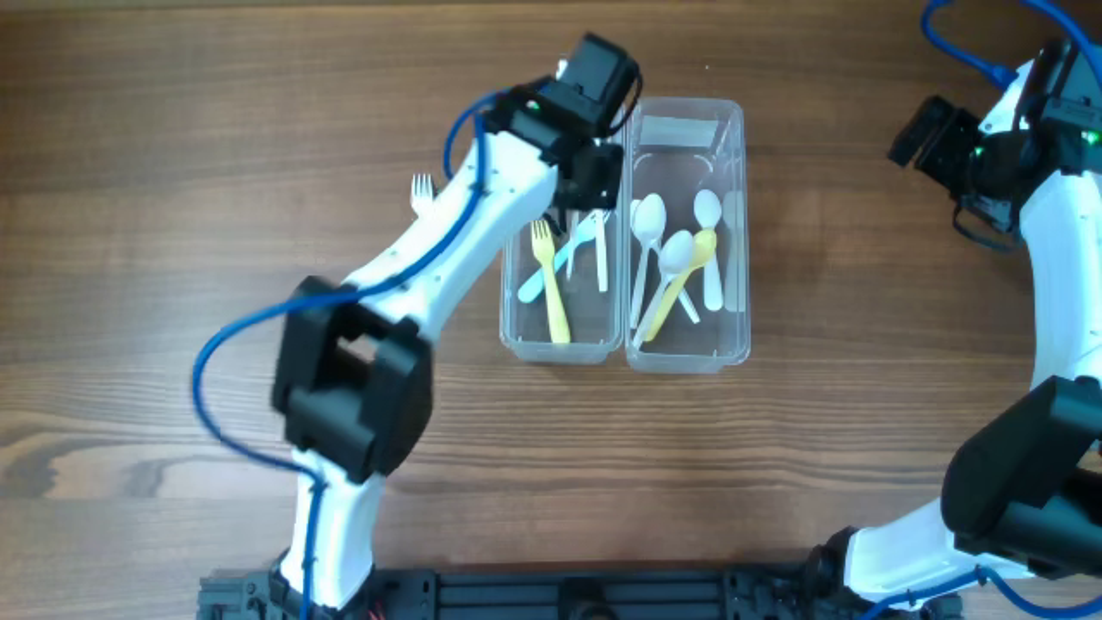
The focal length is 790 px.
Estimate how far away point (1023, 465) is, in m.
0.438
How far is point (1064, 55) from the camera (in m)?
0.603
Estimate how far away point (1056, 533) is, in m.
0.455
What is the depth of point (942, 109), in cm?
72.9
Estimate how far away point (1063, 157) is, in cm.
53.1
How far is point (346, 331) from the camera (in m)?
0.518
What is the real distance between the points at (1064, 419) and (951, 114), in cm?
39.0
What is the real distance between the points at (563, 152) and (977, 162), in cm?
37.2
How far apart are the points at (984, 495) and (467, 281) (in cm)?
34.7
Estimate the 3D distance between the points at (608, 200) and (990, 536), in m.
0.428
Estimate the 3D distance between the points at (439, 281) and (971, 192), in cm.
49.7
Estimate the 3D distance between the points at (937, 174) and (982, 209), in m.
0.054
